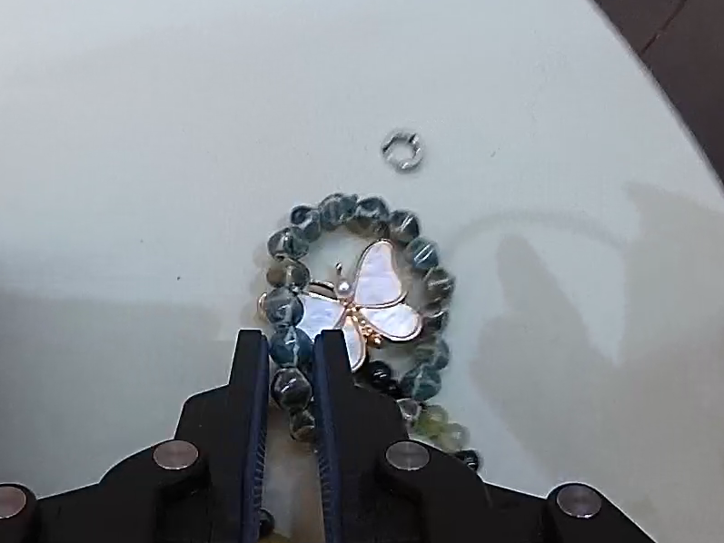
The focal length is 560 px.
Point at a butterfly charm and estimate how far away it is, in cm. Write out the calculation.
Location: (364, 306)
Endpoints: (336, 268), (377, 345)
Size in the image = sqrt((377 - 336)^2 + (345 - 268)^2) = 87 px
Real size ≈ 2.3 cm
Distance = focal length * real size / size in the image = 560 * 2.3 / 87 = 14.8 cm
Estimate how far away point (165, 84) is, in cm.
16.9
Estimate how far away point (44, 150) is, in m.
0.15
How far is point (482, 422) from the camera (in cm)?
13.6
